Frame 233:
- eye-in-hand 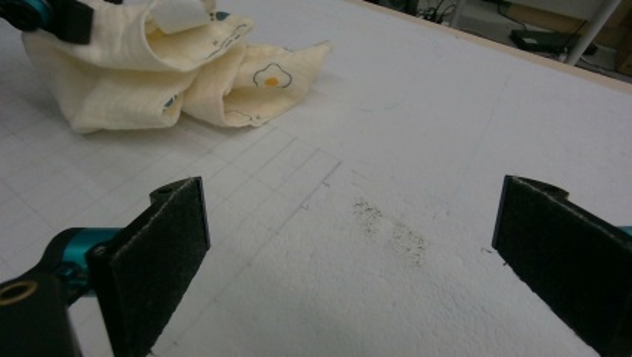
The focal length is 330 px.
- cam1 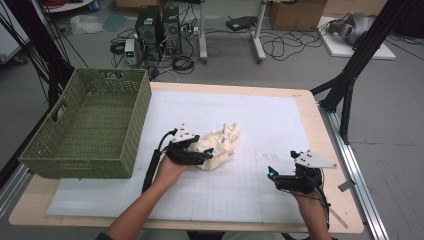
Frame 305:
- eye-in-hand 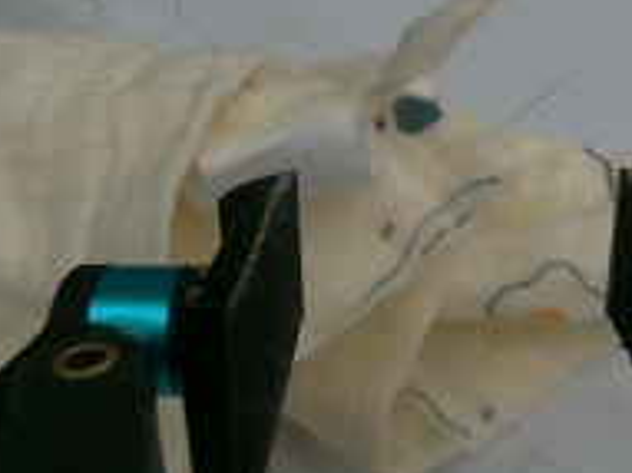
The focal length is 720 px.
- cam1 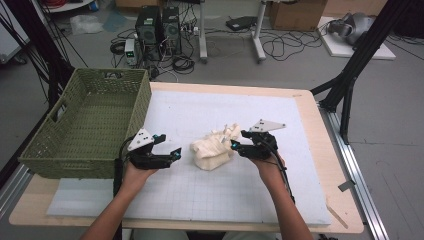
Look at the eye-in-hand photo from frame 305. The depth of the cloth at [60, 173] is 0.14 m.
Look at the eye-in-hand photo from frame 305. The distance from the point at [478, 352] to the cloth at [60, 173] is 0.10 m.
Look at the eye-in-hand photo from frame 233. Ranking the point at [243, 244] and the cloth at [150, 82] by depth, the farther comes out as the cloth at [150, 82].
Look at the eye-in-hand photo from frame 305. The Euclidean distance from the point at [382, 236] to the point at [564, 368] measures 0.07 m.
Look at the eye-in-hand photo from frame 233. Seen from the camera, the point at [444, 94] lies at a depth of 0.29 m.
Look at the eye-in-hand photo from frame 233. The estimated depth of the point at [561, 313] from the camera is 0.07 m.
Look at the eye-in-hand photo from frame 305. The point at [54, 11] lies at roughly 0.28 m from the camera.
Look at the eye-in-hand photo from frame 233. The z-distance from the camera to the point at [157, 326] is 0.07 m.
